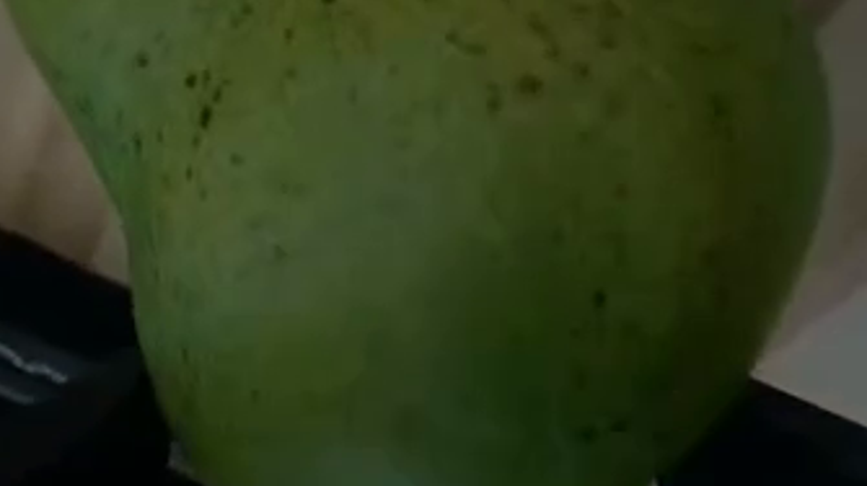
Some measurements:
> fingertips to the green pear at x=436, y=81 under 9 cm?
Yes
